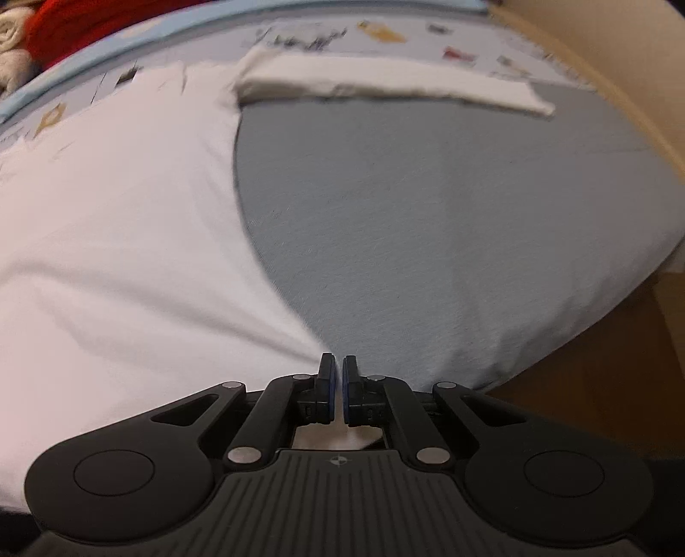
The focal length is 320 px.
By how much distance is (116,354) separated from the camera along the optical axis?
0.160 meters

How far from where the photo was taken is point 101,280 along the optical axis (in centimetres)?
18.2

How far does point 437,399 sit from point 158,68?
563 mm

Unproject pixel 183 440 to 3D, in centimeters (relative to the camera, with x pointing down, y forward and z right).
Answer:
(3.3, 5.7, -3.4)

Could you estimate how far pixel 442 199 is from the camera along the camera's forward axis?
0.238m

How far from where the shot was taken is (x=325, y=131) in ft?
0.891

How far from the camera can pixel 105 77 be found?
36.6 centimetres

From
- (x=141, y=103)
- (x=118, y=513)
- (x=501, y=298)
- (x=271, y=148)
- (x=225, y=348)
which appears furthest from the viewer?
(x=141, y=103)

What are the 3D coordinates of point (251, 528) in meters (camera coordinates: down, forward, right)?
(0.037, 0.037, -0.014)

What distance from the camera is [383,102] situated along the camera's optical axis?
30.5 cm

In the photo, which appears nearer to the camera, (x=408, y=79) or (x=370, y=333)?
(x=370, y=333)

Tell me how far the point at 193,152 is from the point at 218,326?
0.555 ft

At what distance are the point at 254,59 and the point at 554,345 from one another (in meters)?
0.478

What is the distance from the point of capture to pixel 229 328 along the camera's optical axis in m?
0.172

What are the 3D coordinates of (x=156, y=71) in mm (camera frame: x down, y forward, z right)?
(-336, 353, -287)

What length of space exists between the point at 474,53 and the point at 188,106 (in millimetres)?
496

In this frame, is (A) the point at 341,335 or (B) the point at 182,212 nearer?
(A) the point at 341,335

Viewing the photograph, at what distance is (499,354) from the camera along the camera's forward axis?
179mm

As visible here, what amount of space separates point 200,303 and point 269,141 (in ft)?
0.539

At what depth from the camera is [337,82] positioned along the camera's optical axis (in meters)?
0.310

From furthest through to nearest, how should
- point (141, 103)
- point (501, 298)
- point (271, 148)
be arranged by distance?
point (141, 103), point (271, 148), point (501, 298)

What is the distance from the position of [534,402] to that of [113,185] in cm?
37.2
